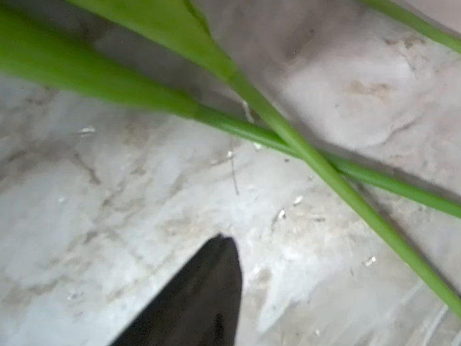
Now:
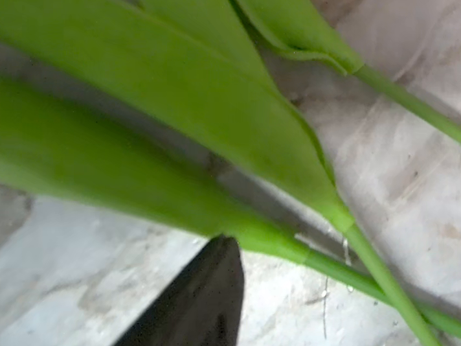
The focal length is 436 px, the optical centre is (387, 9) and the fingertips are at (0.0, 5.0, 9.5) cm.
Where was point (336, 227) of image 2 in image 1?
[232, 88]
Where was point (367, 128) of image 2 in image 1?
out of view
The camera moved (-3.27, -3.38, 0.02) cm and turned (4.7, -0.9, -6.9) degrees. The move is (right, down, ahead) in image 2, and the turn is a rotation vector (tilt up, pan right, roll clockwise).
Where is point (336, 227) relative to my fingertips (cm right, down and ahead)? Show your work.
Same point in image 1: (232, 88)
Lens distortion: small
Corrected for the turn = (232, 88) rotated by (-4.7, 0.9, 6.9) degrees = (227, 106)
Parallax in y = 106 - 227 = -121 px
Pixels from centre = 106 - 9 = 97 px
Depth = (focal length · move down - pixels from centre · move ahead) / parallax = (436 · (-3.38) - 97 · 0.02) / (-121) = (-1473.68 - 1.94) / (-121) = -1475.62 / (-121) = 12.2 cm
Right of the camera ≈ -1.4 cm
Down from the camera ≈ 5.6 cm
From the fingertips = (right, down, depth) - fingertips = (-1.4, 5.6, 12.2) - (0.0, 5.0, 9.5) = (-1.4, 0.6, 2.7) cm
Would the fingertips close on that exact spot? no
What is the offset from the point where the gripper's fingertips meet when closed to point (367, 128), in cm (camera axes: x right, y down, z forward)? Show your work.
Same point in image 1: out of view, so can't triangulate
Depth by eye ≈ 13.3 cm
Right of the camera ≈ -0.6 cm
Down from the camera ≈ 3.4 cm
From the fingertips = (right, down, depth) - fingertips = (-0.6, 3.4, 13.3) - (0.0, 5.0, 9.5) = (-0.6, -1.6, 3.8) cm
Would the fingertips close on that exact spot? no
